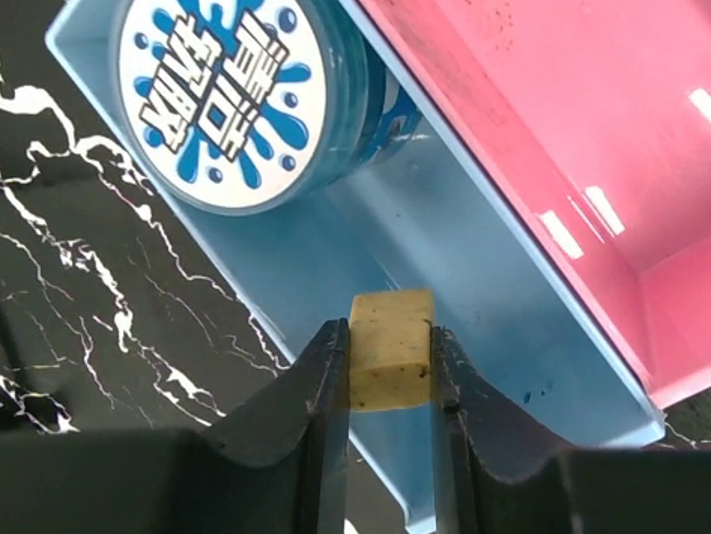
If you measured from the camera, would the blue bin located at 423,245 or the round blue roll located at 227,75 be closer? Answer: the round blue roll
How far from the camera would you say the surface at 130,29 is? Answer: 5.7 in
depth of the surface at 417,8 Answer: 6.2 in
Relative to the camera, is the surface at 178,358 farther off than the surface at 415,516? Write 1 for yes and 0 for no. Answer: 1
